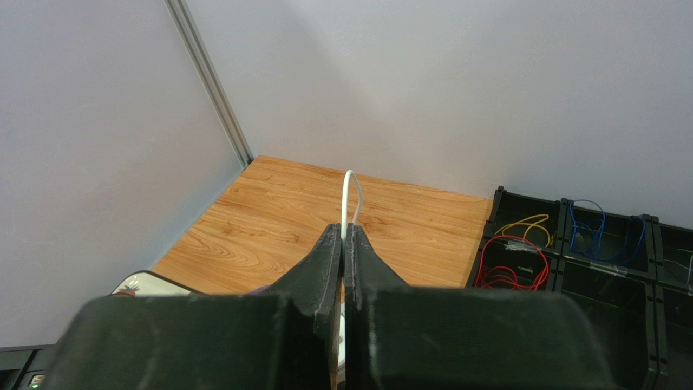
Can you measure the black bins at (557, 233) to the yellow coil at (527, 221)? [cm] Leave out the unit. 12.2
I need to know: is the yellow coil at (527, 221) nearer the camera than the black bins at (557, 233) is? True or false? False
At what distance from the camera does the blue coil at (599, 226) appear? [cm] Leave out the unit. 65.5
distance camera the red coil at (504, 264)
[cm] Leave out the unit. 62.3
